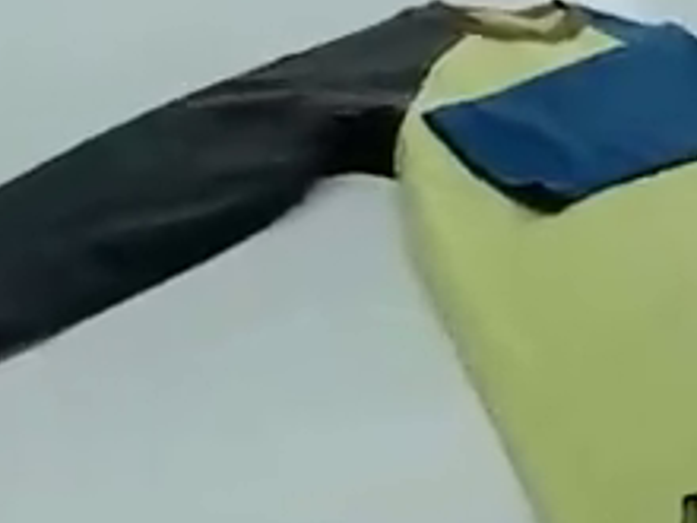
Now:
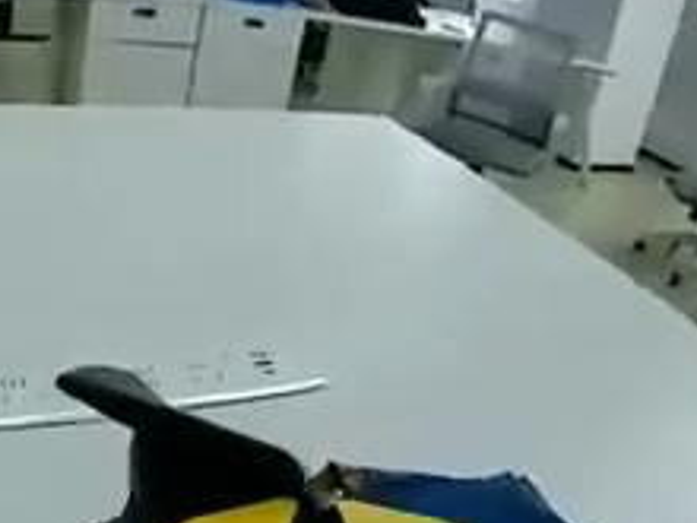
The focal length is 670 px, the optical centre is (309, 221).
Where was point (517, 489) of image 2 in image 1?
[678, 28]
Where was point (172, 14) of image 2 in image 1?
out of view
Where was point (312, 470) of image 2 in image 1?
[540, 3]
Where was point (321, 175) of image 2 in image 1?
out of view
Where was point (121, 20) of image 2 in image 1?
out of view
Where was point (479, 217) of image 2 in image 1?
out of view
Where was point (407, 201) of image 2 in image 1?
out of view
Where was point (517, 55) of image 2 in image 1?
out of view
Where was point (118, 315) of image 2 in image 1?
out of view
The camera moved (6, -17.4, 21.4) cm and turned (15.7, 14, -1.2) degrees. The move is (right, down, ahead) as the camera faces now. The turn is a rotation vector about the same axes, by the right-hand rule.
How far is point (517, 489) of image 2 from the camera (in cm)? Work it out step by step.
Same point in image 1: (678, 28)
Lens distortion: too large to triangulate
Estimated depth ≈ 36.8 cm
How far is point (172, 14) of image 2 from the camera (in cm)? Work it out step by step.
Same point in image 1: out of view, so can't triangulate
Estimated depth ≈ 218.1 cm
